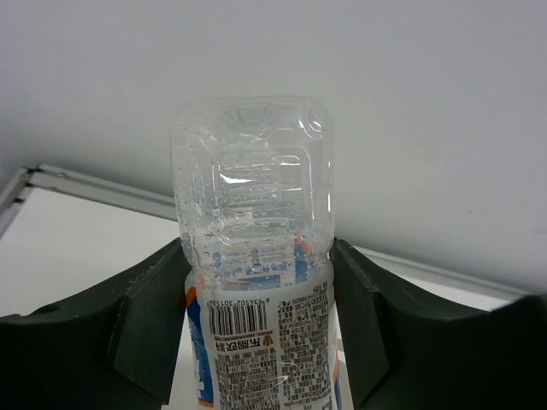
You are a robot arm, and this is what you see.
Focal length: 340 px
The distance from the camera to the spot at 378,139 comes out to 446mm.
How much farther the spot at 348,294 is than the spot at 377,288 from the camera: 28mm.
Measured from the camera, the bottle near 252,223 is 168mm away.
The distance from the camera to the spot at 91,221 is 480mm.
From the lens, the spot at 379,319 is about 82mm away.
Depth comparison of the spot at 71,176 and the spot at 419,370: the farther is the spot at 71,176.
The distance of the spot at 377,288 from the spot at 419,370 is about 29mm.
